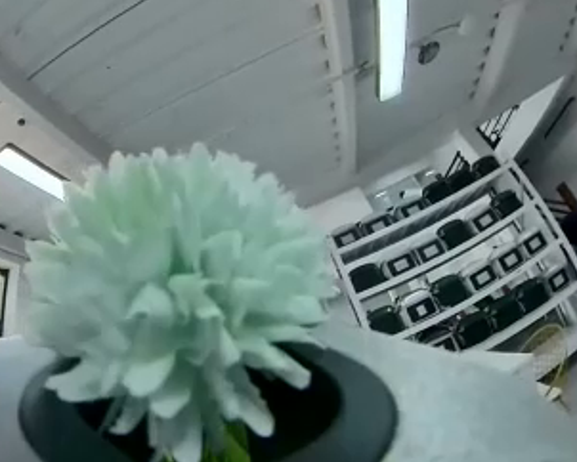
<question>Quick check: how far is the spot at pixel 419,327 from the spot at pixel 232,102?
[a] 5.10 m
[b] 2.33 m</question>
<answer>[b]</answer>
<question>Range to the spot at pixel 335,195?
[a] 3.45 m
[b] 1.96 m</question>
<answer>[a]</answer>
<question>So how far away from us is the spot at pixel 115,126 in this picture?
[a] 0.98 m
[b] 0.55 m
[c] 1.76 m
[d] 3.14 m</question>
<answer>[c]</answer>
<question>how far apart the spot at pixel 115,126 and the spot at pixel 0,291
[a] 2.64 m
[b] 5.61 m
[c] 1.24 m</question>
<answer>[a]</answer>
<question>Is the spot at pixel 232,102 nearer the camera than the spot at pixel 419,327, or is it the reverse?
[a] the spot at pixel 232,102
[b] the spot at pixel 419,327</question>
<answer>[a]</answer>
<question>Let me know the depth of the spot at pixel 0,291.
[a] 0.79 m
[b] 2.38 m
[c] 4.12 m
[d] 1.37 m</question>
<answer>[b]</answer>
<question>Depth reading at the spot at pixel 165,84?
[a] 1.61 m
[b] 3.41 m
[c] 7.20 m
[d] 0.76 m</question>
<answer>[a]</answer>
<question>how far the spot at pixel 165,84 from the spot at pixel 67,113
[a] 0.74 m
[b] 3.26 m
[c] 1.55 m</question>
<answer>[a]</answer>
